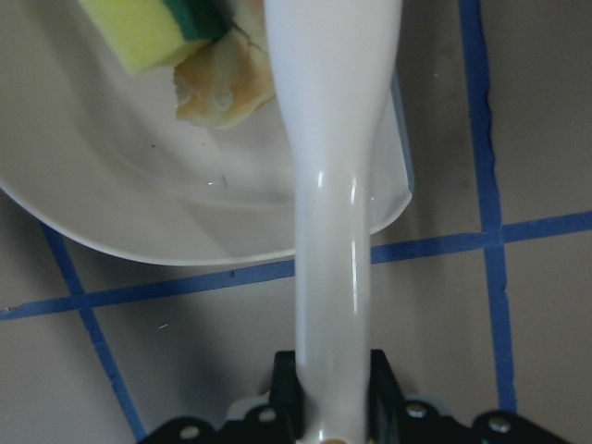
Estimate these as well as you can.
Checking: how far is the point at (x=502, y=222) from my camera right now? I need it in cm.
About 21.0cm
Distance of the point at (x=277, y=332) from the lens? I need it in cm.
About 24.8cm
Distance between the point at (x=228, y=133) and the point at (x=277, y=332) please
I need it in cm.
About 11.6cm
